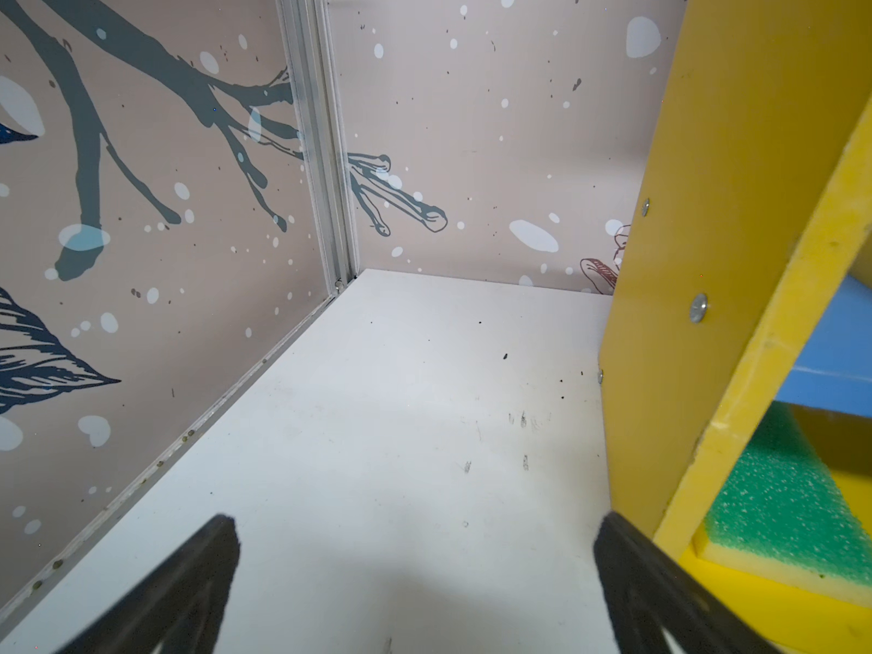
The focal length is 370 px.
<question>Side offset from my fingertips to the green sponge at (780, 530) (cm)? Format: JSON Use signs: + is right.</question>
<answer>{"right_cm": 17.6}</answer>
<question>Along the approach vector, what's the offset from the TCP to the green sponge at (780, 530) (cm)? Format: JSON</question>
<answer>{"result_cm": 5.2}</answer>
